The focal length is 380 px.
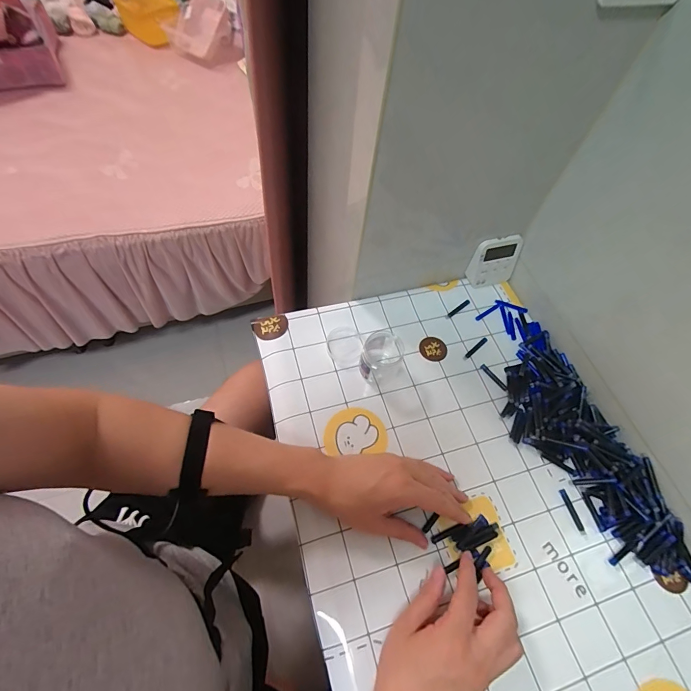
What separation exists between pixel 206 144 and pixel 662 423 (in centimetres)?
120.5

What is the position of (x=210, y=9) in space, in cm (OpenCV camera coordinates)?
(-46.2, -114.7, 131.4)

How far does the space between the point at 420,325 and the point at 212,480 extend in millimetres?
354

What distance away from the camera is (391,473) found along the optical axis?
0.398 meters

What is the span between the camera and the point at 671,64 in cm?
37.9

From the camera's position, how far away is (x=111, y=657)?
257 mm

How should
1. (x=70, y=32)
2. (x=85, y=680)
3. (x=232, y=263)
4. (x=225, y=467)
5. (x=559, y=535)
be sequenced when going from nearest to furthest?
1. (x=85, y=680)
2. (x=225, y=467)
3. (x=559, y=535)
4. (x=232, y=263)
5. (x=70, y=32)

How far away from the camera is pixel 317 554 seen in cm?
42.0

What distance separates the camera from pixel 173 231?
938 millimetres

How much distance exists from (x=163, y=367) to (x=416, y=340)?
1.130 meters

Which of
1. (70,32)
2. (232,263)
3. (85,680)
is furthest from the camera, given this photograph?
(70,32)

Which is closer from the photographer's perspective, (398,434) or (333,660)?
(333,660)

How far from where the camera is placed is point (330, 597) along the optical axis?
1.320ft

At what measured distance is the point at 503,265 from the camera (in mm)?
615

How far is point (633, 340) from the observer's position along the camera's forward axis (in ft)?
1.556

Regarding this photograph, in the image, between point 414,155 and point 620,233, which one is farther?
point 414,155

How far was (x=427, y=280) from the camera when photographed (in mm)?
617

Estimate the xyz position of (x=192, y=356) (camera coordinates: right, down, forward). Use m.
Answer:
(-0.561, 0.039, 1.412)

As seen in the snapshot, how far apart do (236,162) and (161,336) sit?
659 millimetres

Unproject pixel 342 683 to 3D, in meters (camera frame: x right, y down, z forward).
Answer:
(-0.003, 0.327, 0.372)

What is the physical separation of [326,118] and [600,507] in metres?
0.676

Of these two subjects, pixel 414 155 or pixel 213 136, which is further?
pixel 213 136

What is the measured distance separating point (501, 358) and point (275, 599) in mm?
927
